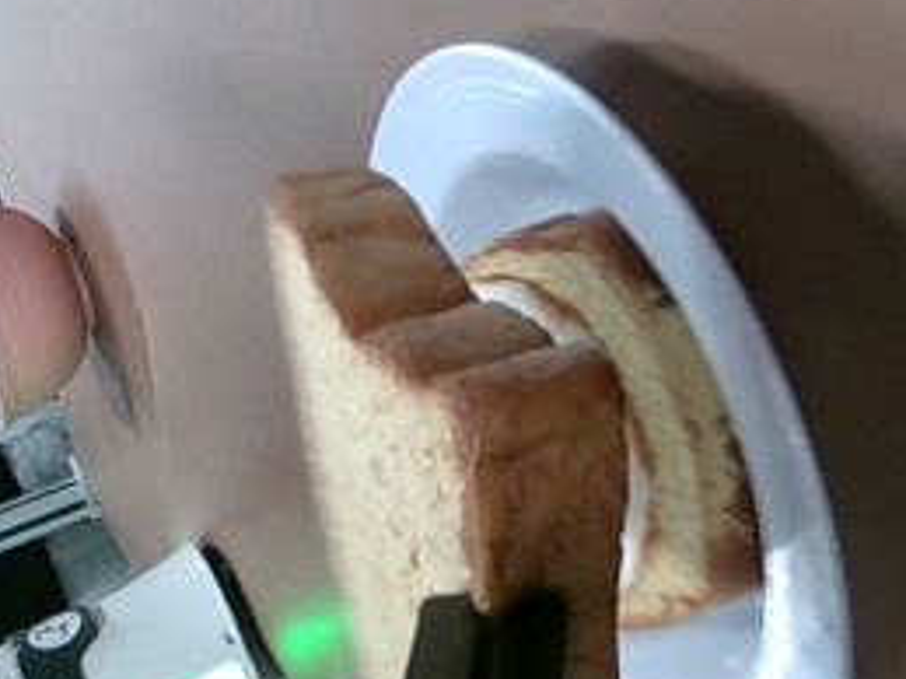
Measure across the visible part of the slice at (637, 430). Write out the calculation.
True size ≈ 10.0 cm
Opposite edges: (545, 223), (714, 603)
Size in pixels = √((714 - 545)² + (603 - 223)²) = 416 px
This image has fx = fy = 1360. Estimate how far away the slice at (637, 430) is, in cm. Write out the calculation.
Depth = focal length · true size / size in pixels = 1360 · 10.0 / 416 = 32.7 cm
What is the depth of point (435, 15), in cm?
43.0
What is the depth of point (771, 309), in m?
0.324
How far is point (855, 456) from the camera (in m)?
0.312
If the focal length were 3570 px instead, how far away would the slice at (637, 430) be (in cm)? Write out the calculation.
Depth = focal length · true size / size in pixels = 3570 · 10.0 / 416 = 85.8 cm
